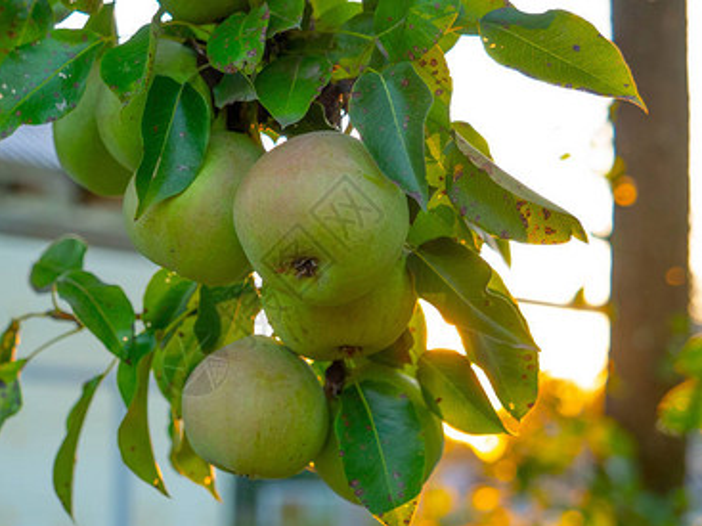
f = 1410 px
The green pear at pixel x=322, y=219 — depth? Use a full sentence.
Answer: The range from the camera to the green pear at pixel x=322, y=219 is 20.5 inches.
The green leaf at pixel x=559, y=52 — depth? Use a full sentence.
Answer: The range from the camera to the green leaf at pixel x=559, y=52 is 22.2 inches.
Judging by the image, how wide do you think the green pear at pixel x=322, y=219 is? Use a full sentence.
Answer: To fit around the green pear at pixel x=322, y=219, the fingers should spread 2.5 inches.
How long is the green leaf at pixel x=559, y=52 at its longest point? Use a full sentence.
Answer: Taking its longest dimension, the green leaf at pixel x=559, y=52 measures about 3.0 inches.
